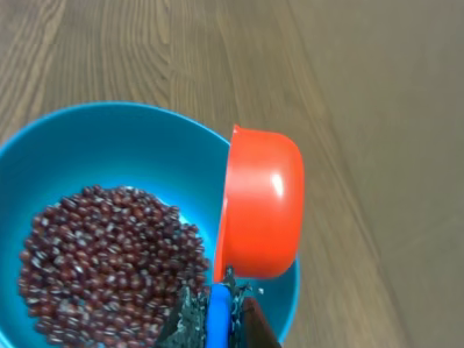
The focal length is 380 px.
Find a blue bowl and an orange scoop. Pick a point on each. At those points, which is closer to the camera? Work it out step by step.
Blue bowl: pixel (105, 143), depth ≈ 24.0 cm
Orange scoop: pixel (264, 177), depth ≈ 13.0 cm
Depths: 13.0 < 24.0
Closer: orange scoop
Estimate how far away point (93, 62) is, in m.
0.388
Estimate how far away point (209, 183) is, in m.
0.265
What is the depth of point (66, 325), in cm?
19.7
